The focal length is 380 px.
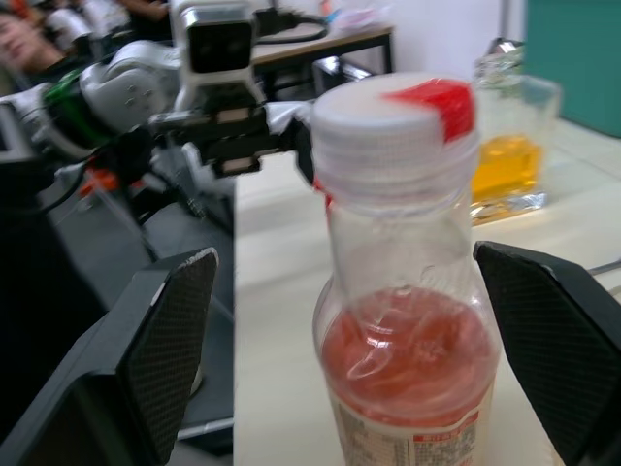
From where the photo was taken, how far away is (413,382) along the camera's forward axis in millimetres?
116

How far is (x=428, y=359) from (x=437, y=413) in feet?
0.06

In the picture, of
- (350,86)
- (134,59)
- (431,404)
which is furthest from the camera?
(134,59)

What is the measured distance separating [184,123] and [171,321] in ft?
0.66

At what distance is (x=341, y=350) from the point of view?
0.410 feet

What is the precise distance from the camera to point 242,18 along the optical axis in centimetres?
21.4

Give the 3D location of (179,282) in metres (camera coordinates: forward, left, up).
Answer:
(0.076, 0.026, -0.010)

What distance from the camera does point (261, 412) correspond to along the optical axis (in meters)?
0.24

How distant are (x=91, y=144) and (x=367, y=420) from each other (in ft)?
1.09

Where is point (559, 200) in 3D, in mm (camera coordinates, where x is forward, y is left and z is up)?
(371, -247, 29)

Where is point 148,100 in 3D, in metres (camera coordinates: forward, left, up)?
(0.318, 0.136, 0.109)

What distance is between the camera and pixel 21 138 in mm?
307

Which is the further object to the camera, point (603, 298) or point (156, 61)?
point (156, 61)

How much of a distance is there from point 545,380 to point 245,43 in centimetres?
22.2

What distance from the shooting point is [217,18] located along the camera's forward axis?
21.1cm

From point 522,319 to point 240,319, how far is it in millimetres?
257

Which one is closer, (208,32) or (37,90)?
(208,32)

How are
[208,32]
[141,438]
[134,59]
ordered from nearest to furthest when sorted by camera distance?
[141,438] < [208,32] < [134,59]

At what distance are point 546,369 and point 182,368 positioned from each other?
7.2 cm

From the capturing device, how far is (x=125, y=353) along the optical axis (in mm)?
58

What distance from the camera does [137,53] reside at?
1.005 ft

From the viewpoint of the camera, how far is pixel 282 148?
28.6 centimetres

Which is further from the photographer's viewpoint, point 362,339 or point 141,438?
point 362,339
